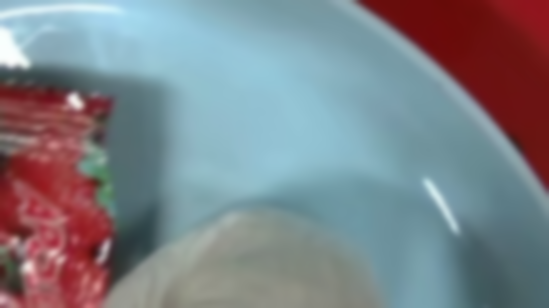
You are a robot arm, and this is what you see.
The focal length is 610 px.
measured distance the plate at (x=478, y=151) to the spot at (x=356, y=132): 1.9 cm.
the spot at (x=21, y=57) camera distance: 10.4 cm.
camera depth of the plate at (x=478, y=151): 8.7 cm.
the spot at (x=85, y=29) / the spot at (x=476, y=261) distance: 7.5 cm.
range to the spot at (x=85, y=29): 10.1 cm.
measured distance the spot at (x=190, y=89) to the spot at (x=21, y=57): 3.1 cm.
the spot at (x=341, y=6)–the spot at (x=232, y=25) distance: 2.0 cm.
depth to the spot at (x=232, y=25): 9.4 cm.
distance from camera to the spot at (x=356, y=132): 9.6 cm.
